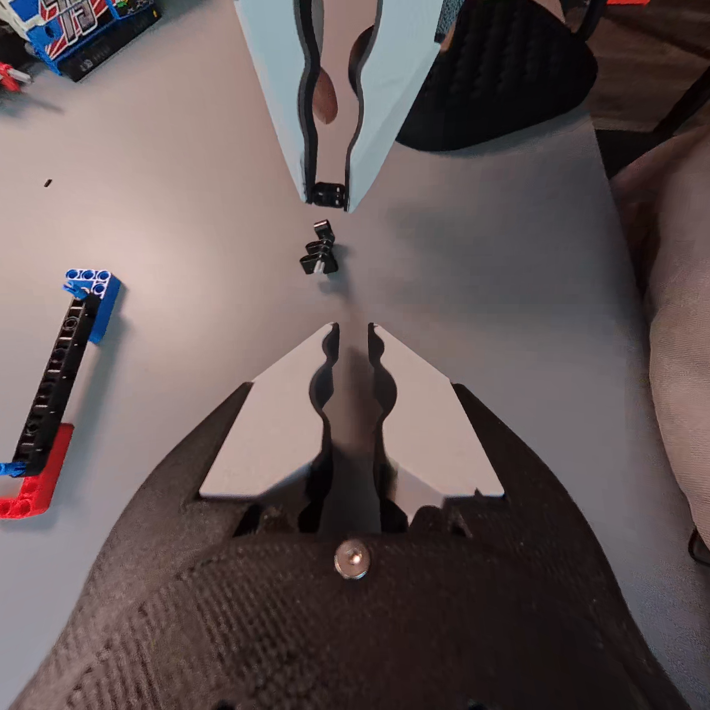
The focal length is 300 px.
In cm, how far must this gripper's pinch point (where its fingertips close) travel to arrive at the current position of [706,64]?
253.6

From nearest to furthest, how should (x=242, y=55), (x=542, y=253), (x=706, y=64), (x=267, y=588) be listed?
(x=267, y=588) < (x=542, y=253) < (x=242, y=55) < (x=706, y=64)

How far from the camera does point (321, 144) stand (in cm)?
21.0

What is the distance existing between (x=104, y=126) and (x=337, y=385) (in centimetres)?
24.3

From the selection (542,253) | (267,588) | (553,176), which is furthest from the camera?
(553,176)

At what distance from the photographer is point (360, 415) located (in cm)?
15.1

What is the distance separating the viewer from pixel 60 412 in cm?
13.4

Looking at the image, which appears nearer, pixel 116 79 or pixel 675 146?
pixel 675 146

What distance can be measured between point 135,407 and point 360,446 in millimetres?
113

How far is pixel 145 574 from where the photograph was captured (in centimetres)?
5.1

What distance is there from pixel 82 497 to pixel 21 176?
20.4 cm

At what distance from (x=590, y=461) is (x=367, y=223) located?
0.591 ft

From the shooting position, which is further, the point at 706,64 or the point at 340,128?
the point at 706,64

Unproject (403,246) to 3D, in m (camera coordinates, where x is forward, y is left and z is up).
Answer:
(0.185, -0.030, 0.067)

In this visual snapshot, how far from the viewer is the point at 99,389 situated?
0.15m

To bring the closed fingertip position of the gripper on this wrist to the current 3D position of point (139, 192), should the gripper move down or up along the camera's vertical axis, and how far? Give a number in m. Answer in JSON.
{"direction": "up", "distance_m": 0.088}

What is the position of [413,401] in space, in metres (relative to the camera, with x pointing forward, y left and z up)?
(0.089, -0.017, -0.014)

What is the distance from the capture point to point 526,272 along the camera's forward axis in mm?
183

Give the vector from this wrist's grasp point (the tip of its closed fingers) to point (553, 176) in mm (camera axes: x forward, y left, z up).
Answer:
(57, -140, 111)

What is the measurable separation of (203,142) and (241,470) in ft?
0.77

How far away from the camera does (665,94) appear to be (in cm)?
135.7

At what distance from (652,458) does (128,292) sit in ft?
0.95

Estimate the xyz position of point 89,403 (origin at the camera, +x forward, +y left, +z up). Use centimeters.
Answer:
(14.6, 13.0, -2.4)

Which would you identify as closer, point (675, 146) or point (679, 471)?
point (679, 471)

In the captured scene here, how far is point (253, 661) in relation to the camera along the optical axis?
4.0 cm

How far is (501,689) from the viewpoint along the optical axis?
0.124 feet

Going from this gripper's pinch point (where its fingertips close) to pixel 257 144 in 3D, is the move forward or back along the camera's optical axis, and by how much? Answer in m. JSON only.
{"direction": "forward", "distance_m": 0.054}
